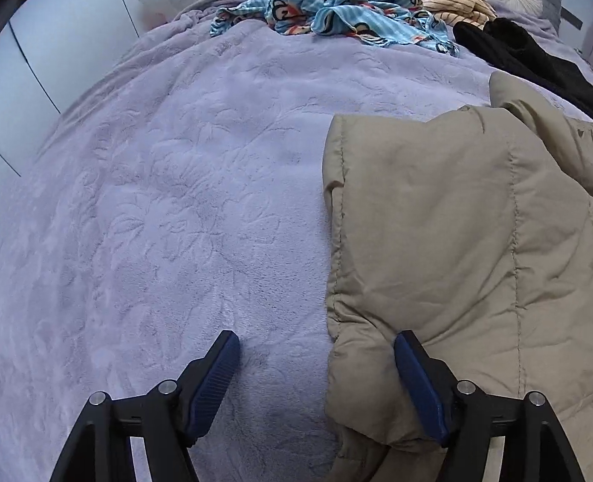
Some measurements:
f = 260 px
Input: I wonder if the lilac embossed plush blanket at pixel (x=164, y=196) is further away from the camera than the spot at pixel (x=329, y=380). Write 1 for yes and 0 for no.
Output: 1
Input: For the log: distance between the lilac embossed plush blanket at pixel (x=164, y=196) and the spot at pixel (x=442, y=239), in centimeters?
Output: 19 cm
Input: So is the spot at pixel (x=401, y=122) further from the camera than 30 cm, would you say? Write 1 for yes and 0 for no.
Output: 0
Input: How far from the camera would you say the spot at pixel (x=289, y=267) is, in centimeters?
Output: 14 cm
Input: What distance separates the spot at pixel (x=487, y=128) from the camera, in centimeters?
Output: 14 cm
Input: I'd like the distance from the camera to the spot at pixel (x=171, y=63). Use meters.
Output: 0.33 m
